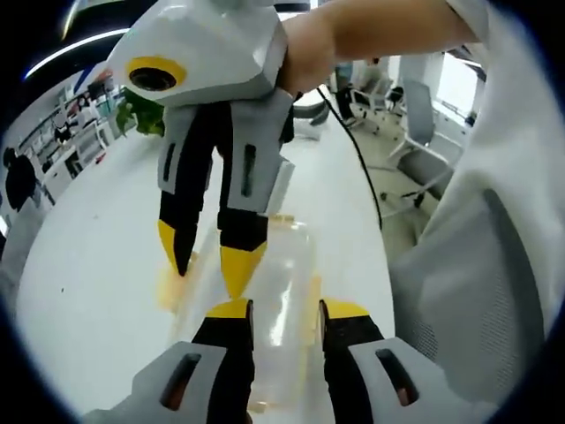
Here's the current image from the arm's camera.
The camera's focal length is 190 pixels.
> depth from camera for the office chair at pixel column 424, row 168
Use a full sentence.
The estimated depth of the office chair at pixel column 424, row 168 from the camera is 0.911 meters.
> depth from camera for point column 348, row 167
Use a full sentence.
The estimated depth of point column 348, row 167 from the camera is 0.390 meters.
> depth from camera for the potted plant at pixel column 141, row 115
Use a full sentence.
The estimated depth of the potted plant at pixel column 141, row 115 from the camera is 0.371 meters.
